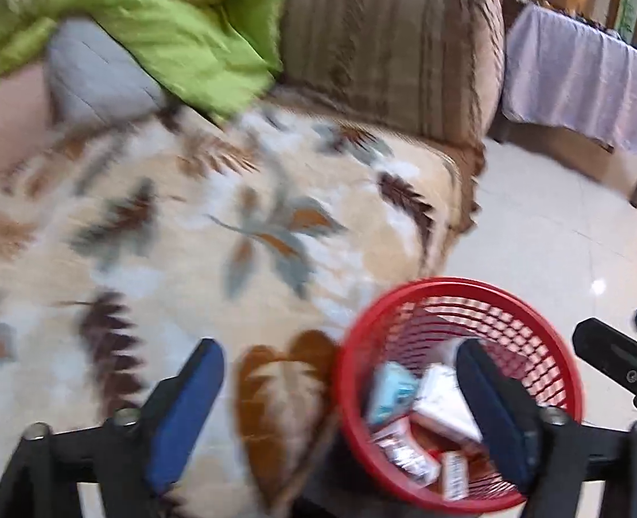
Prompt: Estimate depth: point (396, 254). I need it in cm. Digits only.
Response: 36.7

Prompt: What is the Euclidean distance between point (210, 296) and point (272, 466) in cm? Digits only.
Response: 14.9

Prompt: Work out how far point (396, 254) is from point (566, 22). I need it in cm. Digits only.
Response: 161.6

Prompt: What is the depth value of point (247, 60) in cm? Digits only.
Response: 63.0

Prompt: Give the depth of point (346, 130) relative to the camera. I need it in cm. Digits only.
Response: 54.7

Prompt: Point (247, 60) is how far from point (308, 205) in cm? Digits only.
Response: 44.7

